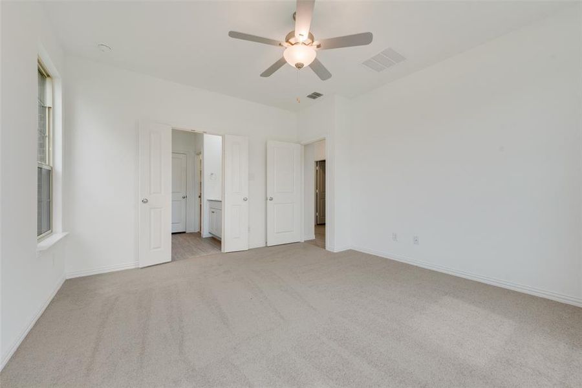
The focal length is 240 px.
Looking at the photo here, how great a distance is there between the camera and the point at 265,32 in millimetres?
2479

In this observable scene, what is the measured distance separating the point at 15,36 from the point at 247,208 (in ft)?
10.4

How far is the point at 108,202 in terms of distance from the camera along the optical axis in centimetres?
312

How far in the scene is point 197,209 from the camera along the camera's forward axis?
614 centimetres

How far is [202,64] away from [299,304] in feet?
10.3

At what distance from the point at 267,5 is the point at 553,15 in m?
2.71

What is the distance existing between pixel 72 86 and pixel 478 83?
4.87 metres

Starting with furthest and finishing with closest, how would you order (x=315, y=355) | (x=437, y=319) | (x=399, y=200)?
(x=399, y=200) → (x=437, y=319) → (x=315, y=355)

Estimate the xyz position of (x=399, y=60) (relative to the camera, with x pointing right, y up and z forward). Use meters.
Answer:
(1.39, 1.70, 3.03)

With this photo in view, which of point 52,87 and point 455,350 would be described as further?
point 52,87

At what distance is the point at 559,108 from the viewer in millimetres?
2238

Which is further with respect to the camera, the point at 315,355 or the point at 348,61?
the point at 348,61

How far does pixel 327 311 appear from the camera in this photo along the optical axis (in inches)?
80.4

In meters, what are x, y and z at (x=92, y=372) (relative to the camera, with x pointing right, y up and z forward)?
(-1.12, -1.01, 1.34)

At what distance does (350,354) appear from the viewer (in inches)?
58.9

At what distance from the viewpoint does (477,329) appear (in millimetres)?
1779

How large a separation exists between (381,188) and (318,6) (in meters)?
2.62

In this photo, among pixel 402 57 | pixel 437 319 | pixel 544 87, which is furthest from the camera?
pixel 402 57

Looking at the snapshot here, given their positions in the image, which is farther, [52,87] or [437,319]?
[52,87]

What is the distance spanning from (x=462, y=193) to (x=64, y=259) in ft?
15.8

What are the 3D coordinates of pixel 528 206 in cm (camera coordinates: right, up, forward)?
(240, -13, 241)

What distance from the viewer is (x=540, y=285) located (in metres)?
2.34

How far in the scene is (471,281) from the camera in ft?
8.97
